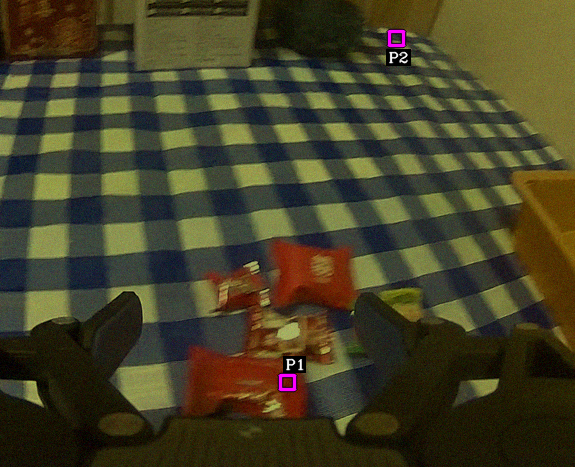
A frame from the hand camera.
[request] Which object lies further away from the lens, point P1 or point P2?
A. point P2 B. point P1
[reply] A
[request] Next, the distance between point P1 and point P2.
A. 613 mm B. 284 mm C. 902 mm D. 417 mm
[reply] A
